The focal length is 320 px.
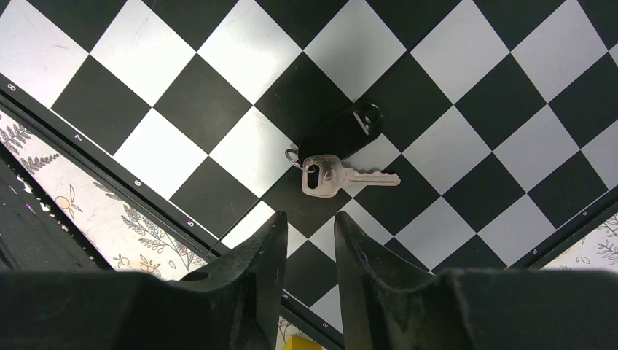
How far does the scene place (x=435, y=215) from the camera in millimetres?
181

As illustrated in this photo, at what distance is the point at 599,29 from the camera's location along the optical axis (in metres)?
0.152

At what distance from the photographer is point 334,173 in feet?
0.529

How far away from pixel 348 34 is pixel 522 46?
0.086 metres

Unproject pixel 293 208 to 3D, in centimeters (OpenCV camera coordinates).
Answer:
(-1.0, 1.7, 17.6)

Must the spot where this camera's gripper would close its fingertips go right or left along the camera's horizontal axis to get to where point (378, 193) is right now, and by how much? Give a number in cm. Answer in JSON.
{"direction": "right", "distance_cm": 3.8}

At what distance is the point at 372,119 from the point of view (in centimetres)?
15.6

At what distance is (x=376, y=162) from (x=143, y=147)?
0.401 ft

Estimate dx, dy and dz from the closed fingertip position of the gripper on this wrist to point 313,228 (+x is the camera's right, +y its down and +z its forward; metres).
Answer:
(0.002, 0.010, 0.032)

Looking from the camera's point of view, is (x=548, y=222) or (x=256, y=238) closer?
(x=256, y=238)

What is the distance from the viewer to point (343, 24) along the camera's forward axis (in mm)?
146

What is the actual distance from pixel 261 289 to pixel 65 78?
149 millimetres

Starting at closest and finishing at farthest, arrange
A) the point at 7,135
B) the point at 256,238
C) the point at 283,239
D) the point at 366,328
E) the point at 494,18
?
the point at 366,328 < the point at 256,238 < the point at 283,239 < the point at 494,18 < the point at 7,135

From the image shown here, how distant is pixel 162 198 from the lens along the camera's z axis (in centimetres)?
17.2

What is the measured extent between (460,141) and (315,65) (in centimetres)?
8.6

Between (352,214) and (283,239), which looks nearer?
(283,239)

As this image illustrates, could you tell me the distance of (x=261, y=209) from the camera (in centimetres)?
17.6

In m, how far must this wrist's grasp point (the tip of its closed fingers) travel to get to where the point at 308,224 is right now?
0.032

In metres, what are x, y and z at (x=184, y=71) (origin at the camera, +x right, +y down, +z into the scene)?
(-0.061, -0.051, 0.150)

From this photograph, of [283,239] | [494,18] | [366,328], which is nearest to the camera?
[366,328]

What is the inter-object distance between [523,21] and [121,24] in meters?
0.189

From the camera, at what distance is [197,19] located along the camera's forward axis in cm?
14.3

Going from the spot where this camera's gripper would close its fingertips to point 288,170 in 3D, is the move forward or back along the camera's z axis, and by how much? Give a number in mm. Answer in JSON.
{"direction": "forward", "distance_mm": 20}

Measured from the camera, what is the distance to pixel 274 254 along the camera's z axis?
10.1 centimetres

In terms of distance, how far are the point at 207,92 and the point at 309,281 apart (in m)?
0.123

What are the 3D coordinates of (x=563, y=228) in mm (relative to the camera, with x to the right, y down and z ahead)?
(152, 30, 189)

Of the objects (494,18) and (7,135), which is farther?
(7,135)
